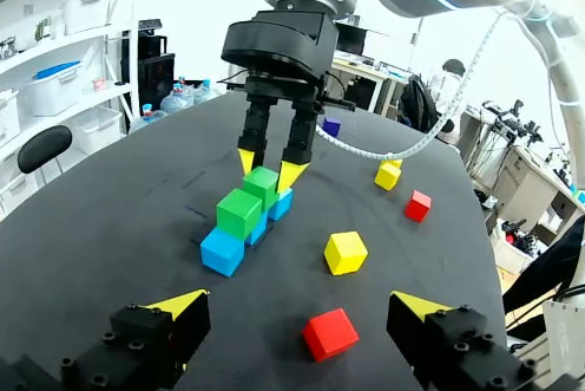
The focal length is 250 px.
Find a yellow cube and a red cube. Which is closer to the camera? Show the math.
Yellow cube: pixel (347, 253), depth ≈ 22.9 cm
Red cube: pixel (329, 333), depth ≈ 16.5 cm
Depths: 16.5 < 22.9
Answer: red cube
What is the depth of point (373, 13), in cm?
234.6
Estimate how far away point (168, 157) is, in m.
0.348
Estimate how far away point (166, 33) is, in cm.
160.2
